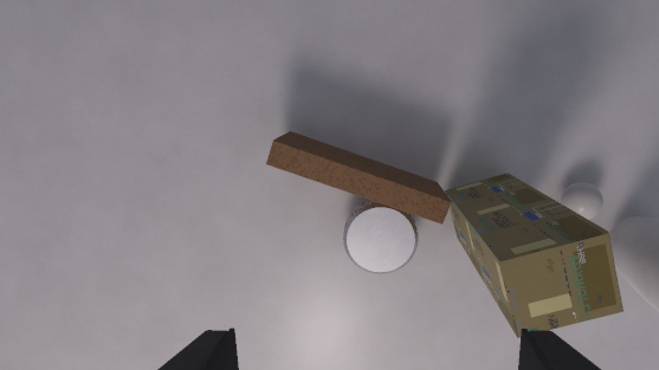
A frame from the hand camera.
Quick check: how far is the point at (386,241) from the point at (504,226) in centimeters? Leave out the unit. 16.2
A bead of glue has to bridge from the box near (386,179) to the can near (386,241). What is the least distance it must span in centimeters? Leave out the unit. 1.1
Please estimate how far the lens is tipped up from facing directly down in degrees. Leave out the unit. 13
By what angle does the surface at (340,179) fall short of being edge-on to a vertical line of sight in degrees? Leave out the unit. 90
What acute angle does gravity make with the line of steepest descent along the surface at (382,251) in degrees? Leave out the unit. 90
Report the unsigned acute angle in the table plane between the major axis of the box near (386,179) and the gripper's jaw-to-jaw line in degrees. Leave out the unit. 20
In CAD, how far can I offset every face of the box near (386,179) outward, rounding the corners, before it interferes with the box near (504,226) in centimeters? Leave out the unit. 1.2
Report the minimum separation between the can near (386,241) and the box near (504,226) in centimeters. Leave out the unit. 4.4
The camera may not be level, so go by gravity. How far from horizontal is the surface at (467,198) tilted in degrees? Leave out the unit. 90
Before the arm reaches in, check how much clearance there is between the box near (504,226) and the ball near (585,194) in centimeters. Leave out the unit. 4.5
